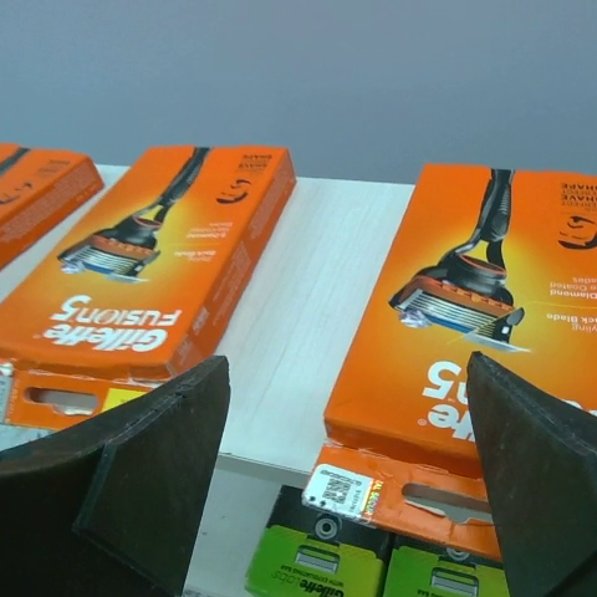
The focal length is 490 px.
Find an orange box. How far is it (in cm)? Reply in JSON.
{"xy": [129, 304], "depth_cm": 22.1}
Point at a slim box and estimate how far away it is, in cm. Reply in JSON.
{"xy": [16, 192], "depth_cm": 30.2}
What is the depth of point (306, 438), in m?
0.190
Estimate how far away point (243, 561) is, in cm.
42.8
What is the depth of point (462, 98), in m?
0.340
